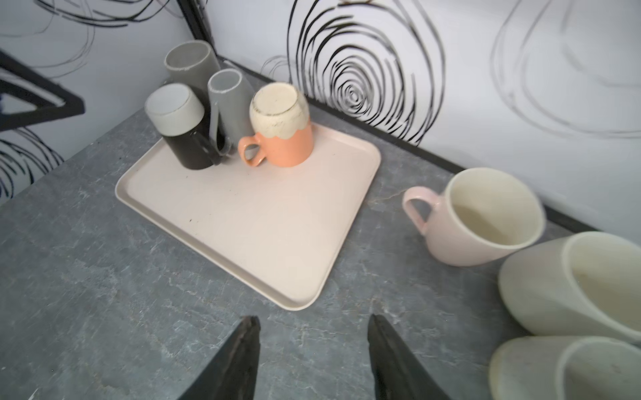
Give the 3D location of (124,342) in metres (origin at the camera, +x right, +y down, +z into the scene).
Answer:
(-0.230, 0.165, 0.272)

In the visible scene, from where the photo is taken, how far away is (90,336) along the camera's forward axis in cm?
27.9

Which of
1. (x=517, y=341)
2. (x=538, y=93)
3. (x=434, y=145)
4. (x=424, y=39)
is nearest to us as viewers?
(x=517, y=341)

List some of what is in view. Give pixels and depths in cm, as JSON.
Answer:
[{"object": "pink mug", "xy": [481, 214], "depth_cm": 25.4}]

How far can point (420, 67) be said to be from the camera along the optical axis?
32.6 cm

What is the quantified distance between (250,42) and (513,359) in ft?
2.126

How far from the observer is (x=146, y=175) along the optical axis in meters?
0.393

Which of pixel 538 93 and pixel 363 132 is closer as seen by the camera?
pixel 538 93

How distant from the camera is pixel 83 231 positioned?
0.352 m

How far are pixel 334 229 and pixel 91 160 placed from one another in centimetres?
47.5

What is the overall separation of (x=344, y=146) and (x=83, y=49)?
20.93 inches

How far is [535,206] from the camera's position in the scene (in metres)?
0.208

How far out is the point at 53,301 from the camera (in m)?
0.304

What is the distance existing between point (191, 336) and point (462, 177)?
1.149ft

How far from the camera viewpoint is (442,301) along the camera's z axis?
0.873ft

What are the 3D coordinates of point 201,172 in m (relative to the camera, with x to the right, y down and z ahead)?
(-0.193, -0.042, 0.388)

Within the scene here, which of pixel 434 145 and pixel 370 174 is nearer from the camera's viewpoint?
pixel 370 174

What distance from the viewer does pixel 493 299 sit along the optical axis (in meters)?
0.263
